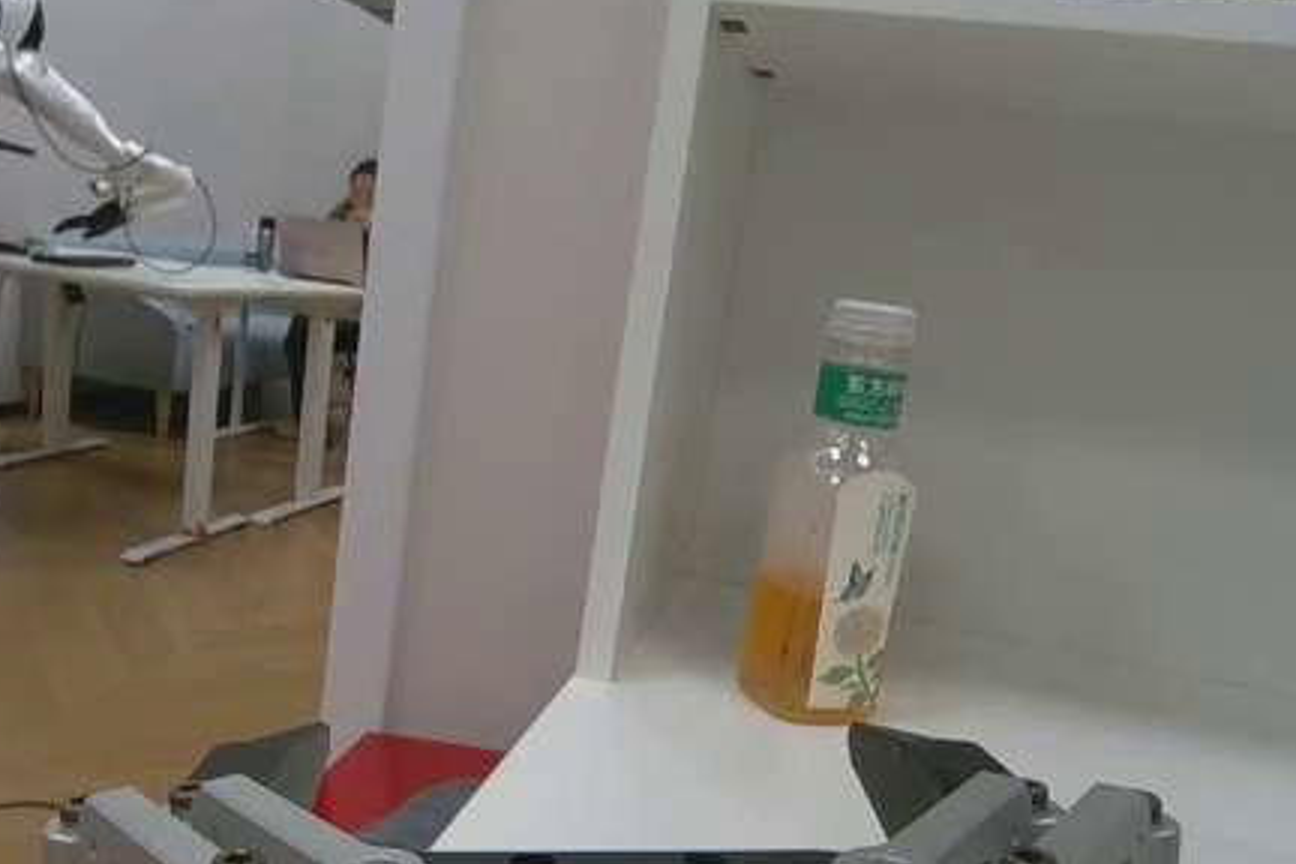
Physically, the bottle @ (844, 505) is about 0.20 metres in length.
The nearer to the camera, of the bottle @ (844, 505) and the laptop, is the bottle.
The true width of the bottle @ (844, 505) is 0.06 metres.
